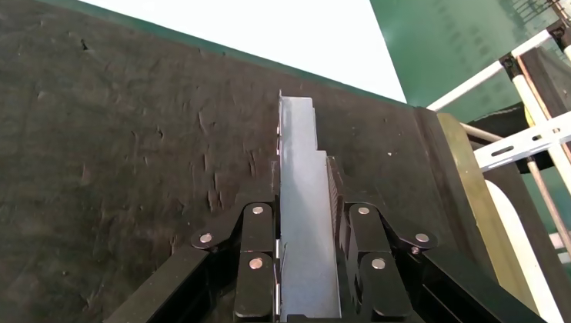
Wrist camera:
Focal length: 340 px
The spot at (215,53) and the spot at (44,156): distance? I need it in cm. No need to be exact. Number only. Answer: 12
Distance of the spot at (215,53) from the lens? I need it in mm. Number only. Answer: 212
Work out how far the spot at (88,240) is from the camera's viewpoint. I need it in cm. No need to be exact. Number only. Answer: 13
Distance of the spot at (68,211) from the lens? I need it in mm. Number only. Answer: 129
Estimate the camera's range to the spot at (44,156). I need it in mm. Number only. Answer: 133
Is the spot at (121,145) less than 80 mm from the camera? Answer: no
